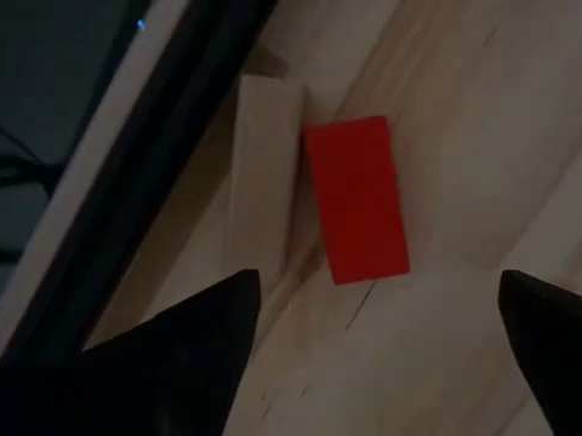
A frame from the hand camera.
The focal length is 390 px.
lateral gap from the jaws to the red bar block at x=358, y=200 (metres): left by 0.007
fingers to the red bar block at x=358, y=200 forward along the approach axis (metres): 0.043
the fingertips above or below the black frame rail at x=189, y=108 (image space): below
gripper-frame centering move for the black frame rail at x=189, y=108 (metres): left by 0.069, up by 0.046
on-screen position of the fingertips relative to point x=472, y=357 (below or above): above
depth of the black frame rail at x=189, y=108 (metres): 0.143
